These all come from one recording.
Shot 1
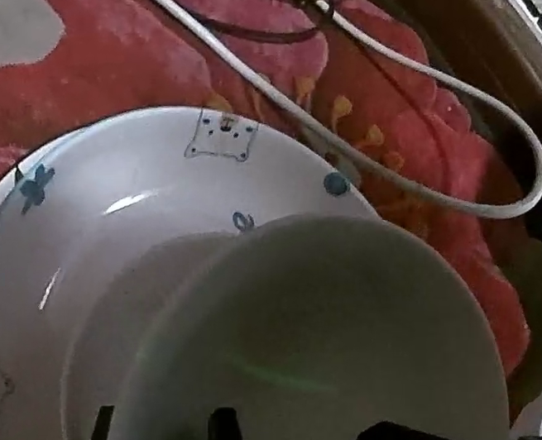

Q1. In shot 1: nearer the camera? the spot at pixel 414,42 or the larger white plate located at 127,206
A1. the larger white plate located at 127,206

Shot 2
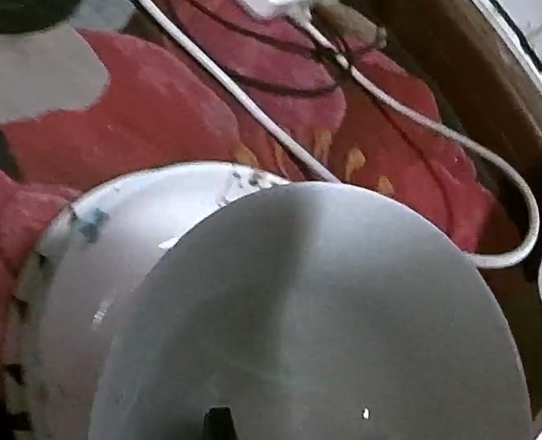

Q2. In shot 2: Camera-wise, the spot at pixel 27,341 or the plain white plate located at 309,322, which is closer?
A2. the plain white plate located at 309,322

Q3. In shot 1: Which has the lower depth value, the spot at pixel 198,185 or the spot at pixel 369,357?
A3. the spot at pixel 369,357

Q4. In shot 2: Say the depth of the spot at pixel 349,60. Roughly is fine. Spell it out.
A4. seventeen inches

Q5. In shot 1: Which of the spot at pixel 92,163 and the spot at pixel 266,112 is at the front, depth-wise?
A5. the spot at pixel 92,163

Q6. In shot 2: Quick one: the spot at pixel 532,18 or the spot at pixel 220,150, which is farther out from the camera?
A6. the spot at pixel 532,18

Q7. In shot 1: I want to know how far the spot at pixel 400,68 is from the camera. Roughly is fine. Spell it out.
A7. seventeen inches

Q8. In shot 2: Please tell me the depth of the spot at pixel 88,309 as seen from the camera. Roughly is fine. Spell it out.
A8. seven inches

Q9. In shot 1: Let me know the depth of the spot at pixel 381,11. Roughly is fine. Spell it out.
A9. eighteen inches

